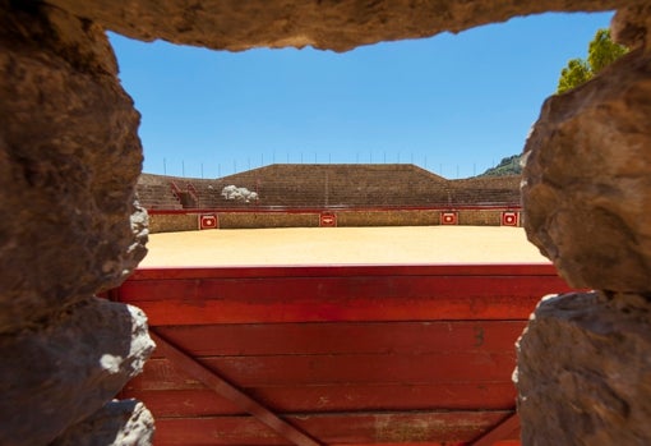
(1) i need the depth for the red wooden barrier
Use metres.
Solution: approximately 1.62 meters
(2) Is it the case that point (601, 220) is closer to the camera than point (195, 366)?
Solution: yes
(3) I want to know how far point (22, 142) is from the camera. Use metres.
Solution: approximately 0.91 meters
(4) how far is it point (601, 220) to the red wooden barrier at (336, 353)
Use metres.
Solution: approximately 1.12 meters
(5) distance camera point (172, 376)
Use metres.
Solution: approximately 1.62 meters
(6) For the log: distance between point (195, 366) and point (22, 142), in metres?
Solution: approximately 1.09 meters
